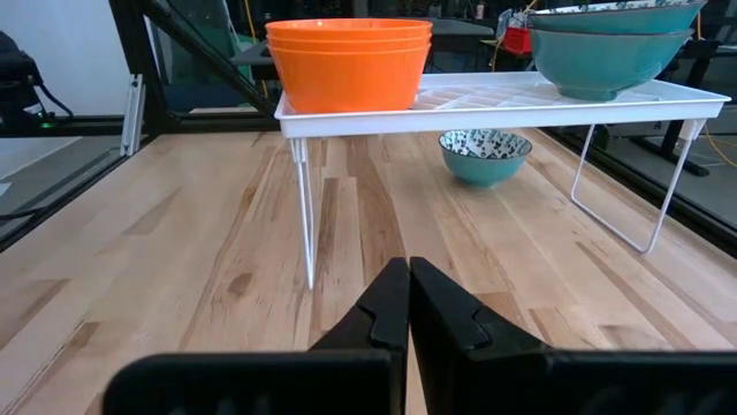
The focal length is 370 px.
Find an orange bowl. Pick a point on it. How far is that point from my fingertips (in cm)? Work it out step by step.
Where the fingertips would meet: pixel (411, 273), depth ≈ 10.9 cm
Orange bowl: pixel (334, 81), depth ≈ 25.5 cm
Ahead = object depth − fingertip depth = 25.5 − 10.9 = 14.6 cm
Right of the fingertips ≈ -3.9 cm
Down from the fingertips ≈ -10.7 cm
Distance = √(ahead² + right² + down²) = √(14.6² + (-3.9)² + (-10.7)²) = 18.5 cm
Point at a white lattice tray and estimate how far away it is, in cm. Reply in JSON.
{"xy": [441, 111], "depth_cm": 26.5}
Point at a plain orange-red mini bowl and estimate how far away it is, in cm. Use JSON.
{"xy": [382, 45], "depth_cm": 25.1}
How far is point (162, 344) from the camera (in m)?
0.274
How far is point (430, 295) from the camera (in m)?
0.078
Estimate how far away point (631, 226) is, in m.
0.417
